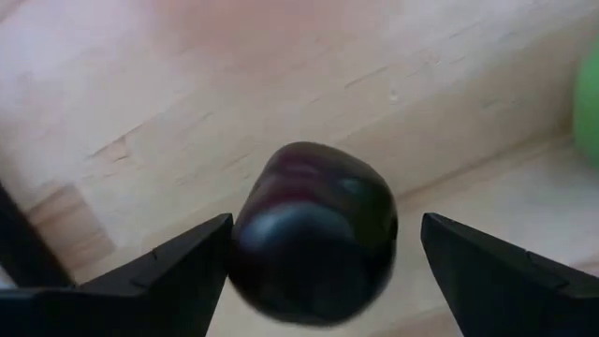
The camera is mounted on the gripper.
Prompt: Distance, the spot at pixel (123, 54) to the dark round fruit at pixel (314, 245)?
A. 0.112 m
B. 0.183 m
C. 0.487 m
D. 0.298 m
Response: A

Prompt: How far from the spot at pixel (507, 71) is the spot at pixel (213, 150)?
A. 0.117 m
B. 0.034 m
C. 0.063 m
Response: A

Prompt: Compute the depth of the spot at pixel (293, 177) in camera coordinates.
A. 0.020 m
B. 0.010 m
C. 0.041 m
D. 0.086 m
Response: D

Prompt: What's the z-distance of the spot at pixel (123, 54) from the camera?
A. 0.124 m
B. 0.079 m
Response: A

